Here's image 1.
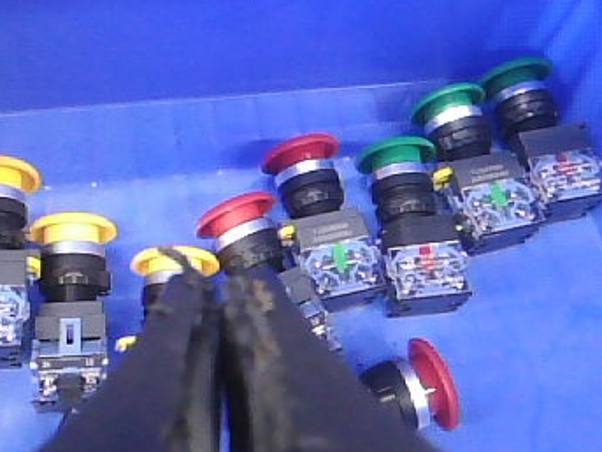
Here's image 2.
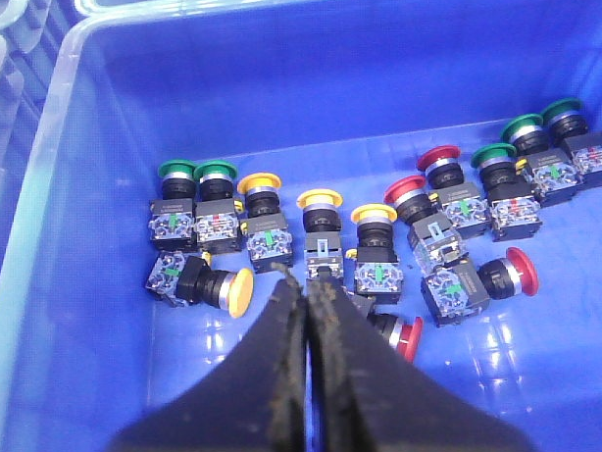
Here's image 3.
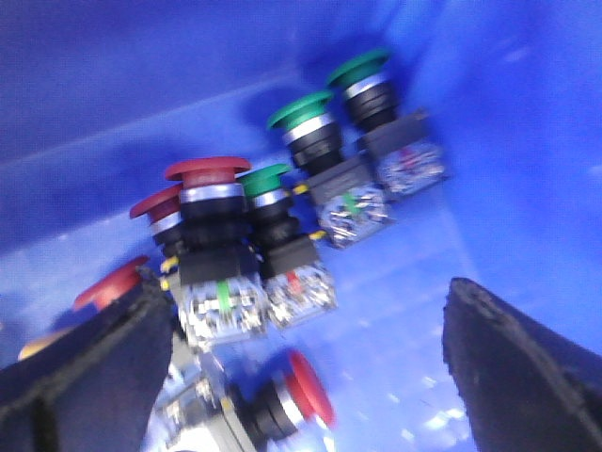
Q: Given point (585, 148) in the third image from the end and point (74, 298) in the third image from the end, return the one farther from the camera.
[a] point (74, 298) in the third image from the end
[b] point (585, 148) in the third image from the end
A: b
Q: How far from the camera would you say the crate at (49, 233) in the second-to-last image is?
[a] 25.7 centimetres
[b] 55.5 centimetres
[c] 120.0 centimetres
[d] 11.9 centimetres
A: a
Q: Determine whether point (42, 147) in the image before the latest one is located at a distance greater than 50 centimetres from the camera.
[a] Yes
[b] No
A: b
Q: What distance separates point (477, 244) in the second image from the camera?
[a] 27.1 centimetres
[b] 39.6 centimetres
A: b
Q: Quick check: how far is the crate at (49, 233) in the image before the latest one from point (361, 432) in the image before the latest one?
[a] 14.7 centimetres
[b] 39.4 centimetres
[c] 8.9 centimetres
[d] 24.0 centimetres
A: d
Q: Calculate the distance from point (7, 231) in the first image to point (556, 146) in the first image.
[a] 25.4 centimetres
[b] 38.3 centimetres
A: a
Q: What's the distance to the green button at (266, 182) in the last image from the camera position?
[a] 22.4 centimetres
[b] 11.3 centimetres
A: a
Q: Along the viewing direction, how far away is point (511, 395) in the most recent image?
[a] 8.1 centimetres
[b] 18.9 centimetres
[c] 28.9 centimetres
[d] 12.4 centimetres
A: a
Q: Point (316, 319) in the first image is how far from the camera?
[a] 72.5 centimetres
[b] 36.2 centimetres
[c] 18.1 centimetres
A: b
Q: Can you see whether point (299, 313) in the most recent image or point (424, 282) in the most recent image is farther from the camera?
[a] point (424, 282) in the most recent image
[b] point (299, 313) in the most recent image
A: a
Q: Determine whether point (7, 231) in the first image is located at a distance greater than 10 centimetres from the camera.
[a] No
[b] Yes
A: b
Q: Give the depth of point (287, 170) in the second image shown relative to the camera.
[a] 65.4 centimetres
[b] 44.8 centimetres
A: b
